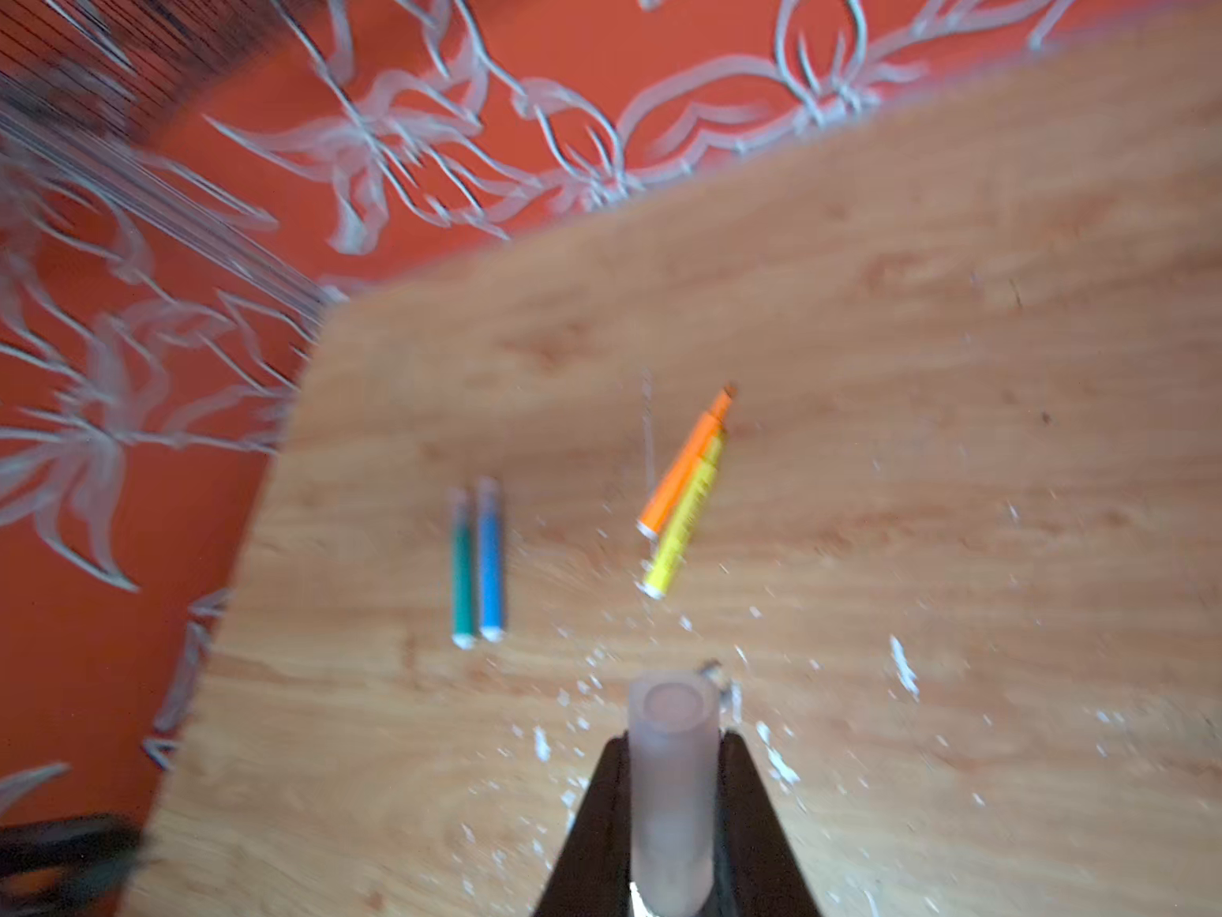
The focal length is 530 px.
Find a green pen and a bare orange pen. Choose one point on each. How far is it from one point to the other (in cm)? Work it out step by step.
Green pen: pixel (463, 600), depth ≈ 45.3 cm
Bare orange pen: pixel (653, 518), depth ≈ 39.5 cm
Difference in the image plane ≈ 17.9 cm
Depth difference = 45.3 - 39.5 = 5.8 cm
Distance = √(difference in the image plane² + depth difference²) = √(17.9² + 5.8²) = 18.8 cm
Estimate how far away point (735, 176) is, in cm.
49.9
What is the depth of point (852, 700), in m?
0.309
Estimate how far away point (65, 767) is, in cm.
52.8
